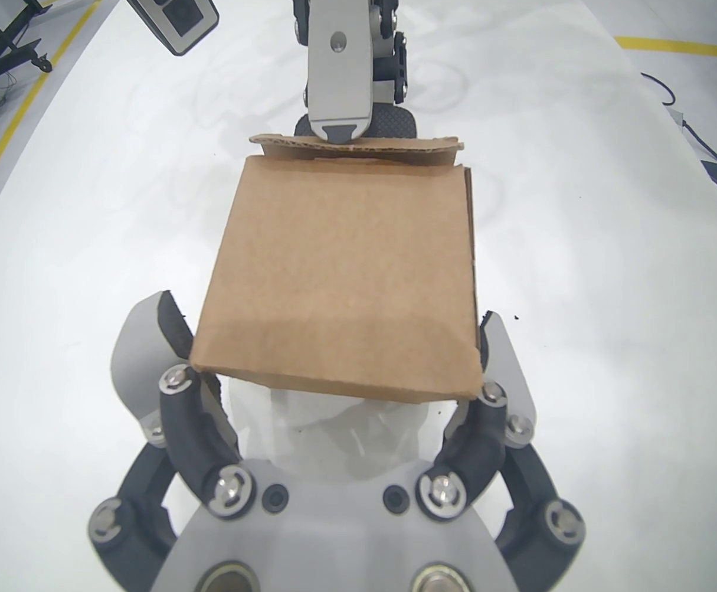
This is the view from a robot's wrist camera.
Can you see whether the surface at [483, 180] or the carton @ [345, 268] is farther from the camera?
surface at [483, 180]
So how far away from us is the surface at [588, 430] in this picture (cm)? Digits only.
14.1
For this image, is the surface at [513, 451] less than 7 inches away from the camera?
Yes.
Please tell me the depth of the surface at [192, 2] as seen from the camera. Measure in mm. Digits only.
123
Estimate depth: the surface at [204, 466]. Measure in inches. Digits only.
2.4
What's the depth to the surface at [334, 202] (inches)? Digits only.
3.7
